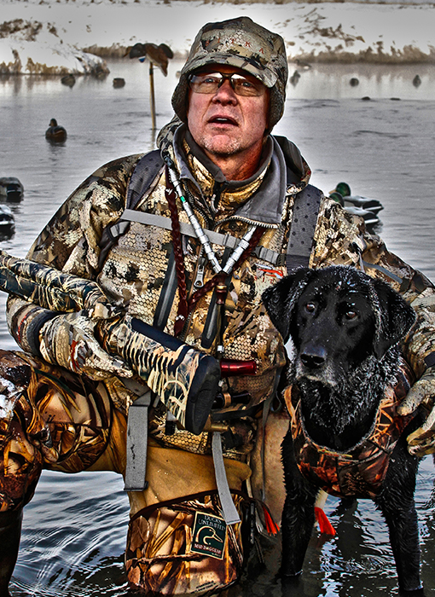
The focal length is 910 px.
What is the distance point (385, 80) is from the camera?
4385 cm

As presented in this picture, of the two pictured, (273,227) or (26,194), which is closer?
(273,227)

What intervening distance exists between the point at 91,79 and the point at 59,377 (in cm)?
4111

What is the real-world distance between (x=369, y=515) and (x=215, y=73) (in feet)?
7.20

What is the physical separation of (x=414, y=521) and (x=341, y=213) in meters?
1.32

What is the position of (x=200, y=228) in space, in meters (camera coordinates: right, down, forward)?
(-0.07, -0.28, 3.72)

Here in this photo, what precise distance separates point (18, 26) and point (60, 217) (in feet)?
177

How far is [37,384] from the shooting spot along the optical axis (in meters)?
3.45

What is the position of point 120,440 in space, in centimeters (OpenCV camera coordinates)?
(-39, 58, 370)

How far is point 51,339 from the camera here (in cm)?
339

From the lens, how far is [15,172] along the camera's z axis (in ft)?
48.6

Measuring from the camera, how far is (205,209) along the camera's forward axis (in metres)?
3.82

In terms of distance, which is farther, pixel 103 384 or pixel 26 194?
pixel 26 194

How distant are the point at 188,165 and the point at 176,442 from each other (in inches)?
45.6

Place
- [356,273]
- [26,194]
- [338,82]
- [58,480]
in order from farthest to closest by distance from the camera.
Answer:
1. [338,82]
2. [26,194]
3. [58,480]
4. [356,273]

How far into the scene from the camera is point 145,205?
12.5 ft

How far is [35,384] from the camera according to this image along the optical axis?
136 inches

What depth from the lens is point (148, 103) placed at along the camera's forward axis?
27.4 metres

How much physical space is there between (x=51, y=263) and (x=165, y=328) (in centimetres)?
55

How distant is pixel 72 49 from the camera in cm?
5027

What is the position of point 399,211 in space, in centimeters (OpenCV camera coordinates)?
(244, -116, 1222)

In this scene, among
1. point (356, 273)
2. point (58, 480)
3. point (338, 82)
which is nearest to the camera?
point (356, 273)

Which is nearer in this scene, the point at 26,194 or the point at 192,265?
the point at 192,265
